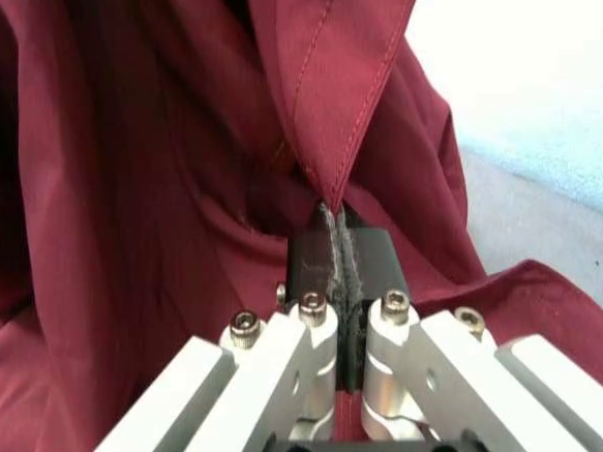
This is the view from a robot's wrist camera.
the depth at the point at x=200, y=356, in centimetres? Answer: It's 7.7 cm away.
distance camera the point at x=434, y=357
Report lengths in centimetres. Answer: 7.5 cm.
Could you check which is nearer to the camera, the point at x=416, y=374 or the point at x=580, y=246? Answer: The closer one is the point at x=416, y=374.
